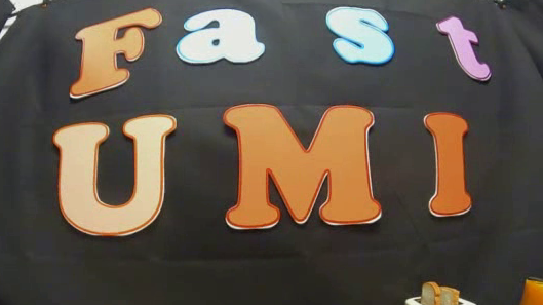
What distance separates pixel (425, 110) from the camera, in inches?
32.2 inches

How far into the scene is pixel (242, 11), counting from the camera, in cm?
91.1 centimetres

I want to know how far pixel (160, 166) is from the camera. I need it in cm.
67.4 centimetres

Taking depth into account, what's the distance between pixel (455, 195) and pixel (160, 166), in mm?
750 millimetres

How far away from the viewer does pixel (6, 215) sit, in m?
0.581 metres

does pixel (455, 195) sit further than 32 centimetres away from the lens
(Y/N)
Y

